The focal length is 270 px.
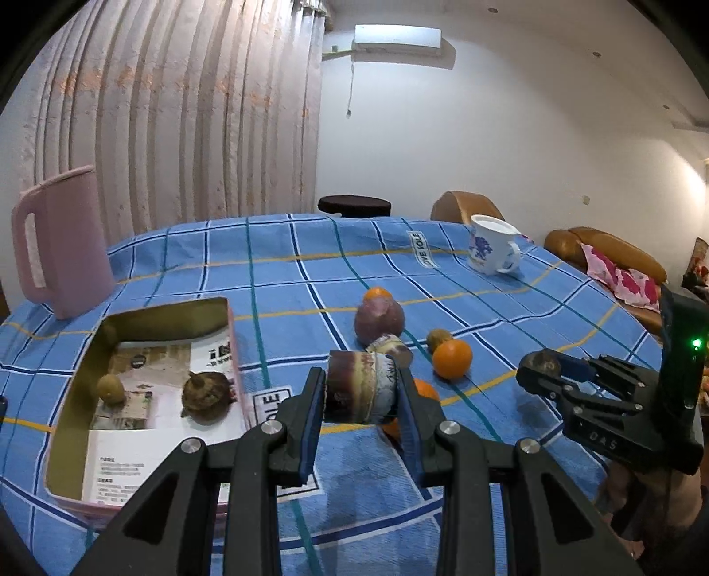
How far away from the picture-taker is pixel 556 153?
1.908m

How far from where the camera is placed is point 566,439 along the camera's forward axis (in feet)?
0.540

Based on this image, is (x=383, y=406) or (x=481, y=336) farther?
(x=481, y=336)

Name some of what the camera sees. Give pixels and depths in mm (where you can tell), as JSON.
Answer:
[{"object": "open pink tin box", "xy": [146, 321], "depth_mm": 214}, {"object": "pink pitcher", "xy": [62, 242]}, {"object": "pink cushion", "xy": [621, 277]}, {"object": "small kiwi", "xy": [110, 389]}, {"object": "dark round fruit", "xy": [207, 395], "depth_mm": 167}]

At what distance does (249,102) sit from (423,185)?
1756mm

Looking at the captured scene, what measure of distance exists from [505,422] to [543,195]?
2940mm

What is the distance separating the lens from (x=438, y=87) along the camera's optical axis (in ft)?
6.121

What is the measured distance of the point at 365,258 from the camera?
0.464m

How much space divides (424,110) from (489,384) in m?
2.678

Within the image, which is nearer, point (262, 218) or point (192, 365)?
point (192, 365)

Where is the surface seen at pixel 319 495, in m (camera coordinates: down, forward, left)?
(0.115, 0.136, 0.023)

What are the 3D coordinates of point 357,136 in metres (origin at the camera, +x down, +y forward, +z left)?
(-1.635, 2.279, -0.007)

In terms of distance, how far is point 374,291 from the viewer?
0.314m

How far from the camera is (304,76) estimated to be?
1679mm

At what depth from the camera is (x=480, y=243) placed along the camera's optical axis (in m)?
0.466

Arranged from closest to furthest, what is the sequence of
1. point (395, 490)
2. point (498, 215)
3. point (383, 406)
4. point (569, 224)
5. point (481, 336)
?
point (383, 406) → point (395, 490) → point (481, 336) → point (498, 215) → point (569, 224)

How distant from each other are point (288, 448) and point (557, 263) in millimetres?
578

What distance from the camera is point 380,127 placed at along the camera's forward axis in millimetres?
2201
